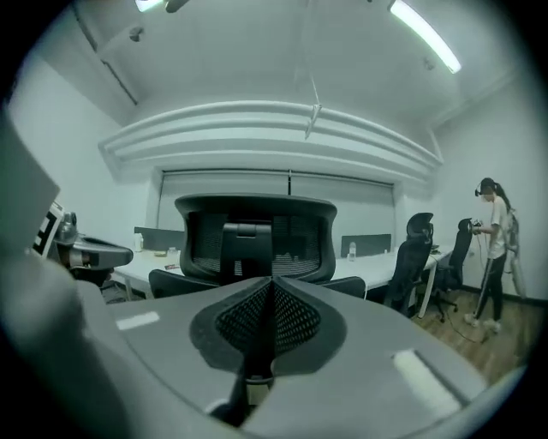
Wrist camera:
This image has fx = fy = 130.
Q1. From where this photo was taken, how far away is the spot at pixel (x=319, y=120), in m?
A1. approx. 1.009 m

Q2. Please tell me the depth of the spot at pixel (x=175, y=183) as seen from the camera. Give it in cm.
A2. approx. 142.3 cm

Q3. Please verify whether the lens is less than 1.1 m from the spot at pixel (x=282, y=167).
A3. no

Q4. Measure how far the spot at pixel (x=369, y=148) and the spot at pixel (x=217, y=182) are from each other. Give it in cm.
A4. approx. 194.4 cm

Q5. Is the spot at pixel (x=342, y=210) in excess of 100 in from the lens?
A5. no

